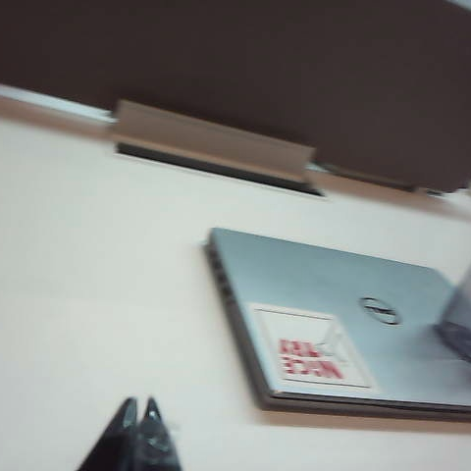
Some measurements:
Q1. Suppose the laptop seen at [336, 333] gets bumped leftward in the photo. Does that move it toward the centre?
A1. Yes

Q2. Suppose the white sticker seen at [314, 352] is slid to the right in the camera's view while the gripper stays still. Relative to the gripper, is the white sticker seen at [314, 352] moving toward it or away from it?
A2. Away from it

